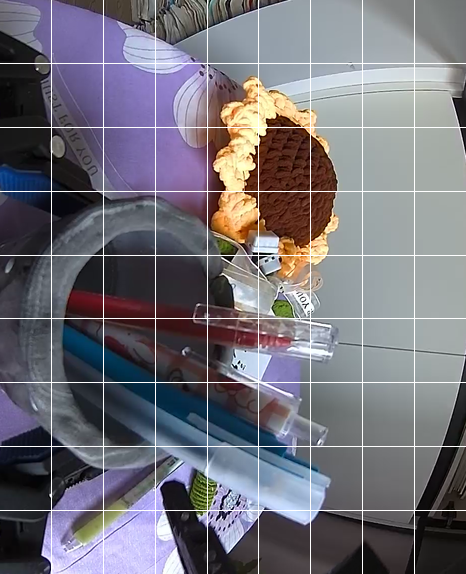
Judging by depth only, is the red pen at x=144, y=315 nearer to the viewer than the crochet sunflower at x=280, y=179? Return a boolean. true
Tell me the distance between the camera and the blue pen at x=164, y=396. around 0.070 metres
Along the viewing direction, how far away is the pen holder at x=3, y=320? around 0.055 metres
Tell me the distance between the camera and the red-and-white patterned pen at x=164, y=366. around 0.075 metres
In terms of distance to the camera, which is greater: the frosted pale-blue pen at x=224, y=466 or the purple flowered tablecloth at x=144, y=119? the purple flowered tablecloth
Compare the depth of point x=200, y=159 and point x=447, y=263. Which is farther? point x=447, y=263
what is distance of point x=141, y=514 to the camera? around 0.184 metres
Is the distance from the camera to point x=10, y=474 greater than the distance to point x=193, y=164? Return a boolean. false
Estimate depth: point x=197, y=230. around 0.086 metres
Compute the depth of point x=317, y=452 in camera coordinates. around 0.696 metres
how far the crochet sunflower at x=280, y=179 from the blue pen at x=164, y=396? around 0.216 metres
